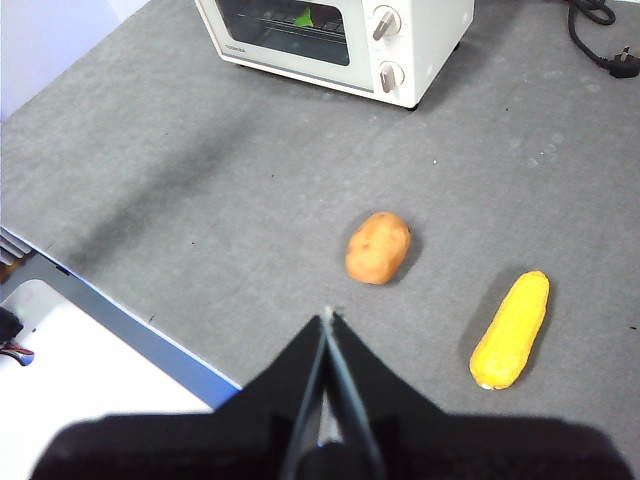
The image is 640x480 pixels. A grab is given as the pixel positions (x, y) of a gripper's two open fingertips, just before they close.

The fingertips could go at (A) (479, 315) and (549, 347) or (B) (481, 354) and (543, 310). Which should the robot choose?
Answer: A

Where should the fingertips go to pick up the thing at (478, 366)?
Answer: [[483, 316], [543, 348]]

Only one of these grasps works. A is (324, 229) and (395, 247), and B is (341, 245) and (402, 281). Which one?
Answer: B

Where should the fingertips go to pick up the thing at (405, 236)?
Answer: [[342, 243], [416, 262]]

